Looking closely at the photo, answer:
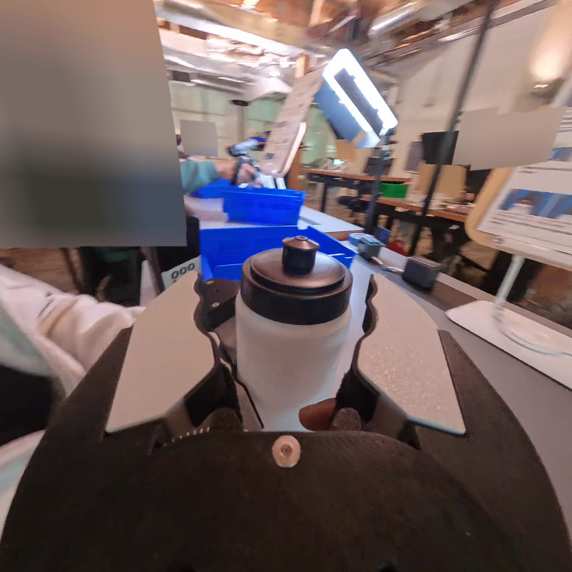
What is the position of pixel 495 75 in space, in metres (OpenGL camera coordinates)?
(3.119, 3.128, -3.571)

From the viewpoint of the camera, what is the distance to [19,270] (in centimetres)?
201.2

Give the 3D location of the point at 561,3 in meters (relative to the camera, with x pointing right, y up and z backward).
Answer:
(3.421, 3.517, -2.984)

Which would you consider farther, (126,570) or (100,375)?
(100,375)

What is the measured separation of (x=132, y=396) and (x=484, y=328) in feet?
1.872

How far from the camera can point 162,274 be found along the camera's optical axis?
0.677ft

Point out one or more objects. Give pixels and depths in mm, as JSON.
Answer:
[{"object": "blue plastic bin", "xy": [247, 247], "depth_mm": 594}, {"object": "lid", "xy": [295, 287], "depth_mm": 117}]

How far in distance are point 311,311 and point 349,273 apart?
3.7 centimetres

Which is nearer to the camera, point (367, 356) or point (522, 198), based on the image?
point (367, 356)

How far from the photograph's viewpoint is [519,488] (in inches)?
1.92

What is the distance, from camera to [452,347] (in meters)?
0.080

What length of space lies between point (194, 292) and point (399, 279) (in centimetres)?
62.4

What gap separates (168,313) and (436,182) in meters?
1.770

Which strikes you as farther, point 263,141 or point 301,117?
point 263,141

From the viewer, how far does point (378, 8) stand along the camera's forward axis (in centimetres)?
388.4

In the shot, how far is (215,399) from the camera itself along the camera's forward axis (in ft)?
0.248

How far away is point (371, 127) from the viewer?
76.8 centimetres

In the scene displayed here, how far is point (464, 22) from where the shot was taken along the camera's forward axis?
3.307m
